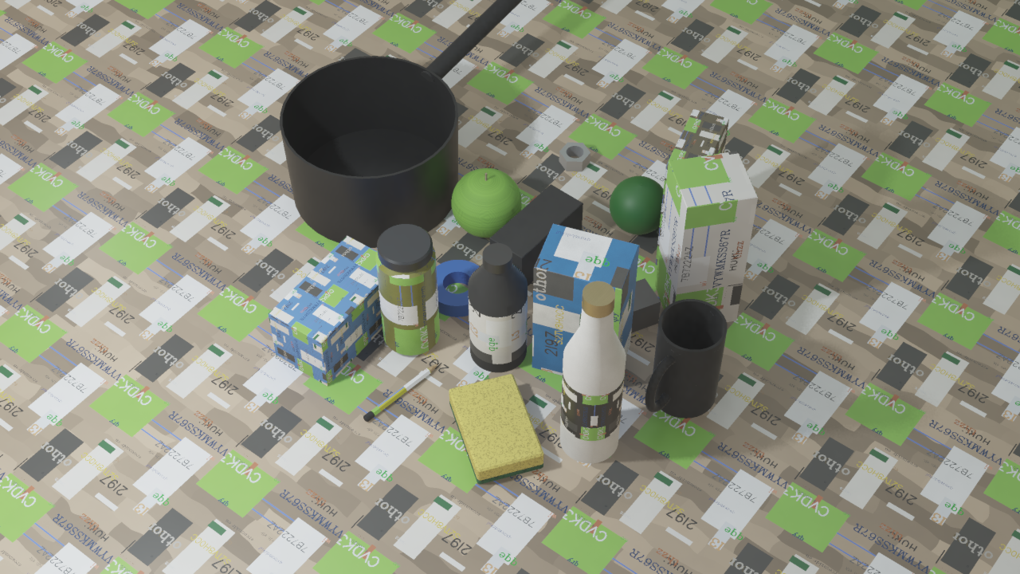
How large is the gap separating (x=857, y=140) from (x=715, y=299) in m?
0.353

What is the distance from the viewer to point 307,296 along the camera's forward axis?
5.265 ft

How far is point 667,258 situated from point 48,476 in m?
0.675

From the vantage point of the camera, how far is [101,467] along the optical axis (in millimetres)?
1555

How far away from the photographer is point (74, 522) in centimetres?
151.3

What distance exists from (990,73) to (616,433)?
762 mm

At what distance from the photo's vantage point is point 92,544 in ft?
4.913

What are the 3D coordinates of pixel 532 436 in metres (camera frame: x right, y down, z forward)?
(0.023, 0.150, 1.549)

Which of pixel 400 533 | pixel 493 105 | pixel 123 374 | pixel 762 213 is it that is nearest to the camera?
pixel 400 533

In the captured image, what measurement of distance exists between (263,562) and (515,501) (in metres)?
0.254

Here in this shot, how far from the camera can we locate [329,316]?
5.210ft

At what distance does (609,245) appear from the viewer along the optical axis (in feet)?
5.029

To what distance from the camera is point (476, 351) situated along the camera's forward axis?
162.3 centimetres

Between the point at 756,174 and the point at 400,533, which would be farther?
the point at 756,174

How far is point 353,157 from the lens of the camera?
1838mm

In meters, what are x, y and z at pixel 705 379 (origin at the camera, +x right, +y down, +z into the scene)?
(0.197, 0.094, 1.550)

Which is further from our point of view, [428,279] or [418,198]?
[418,198]
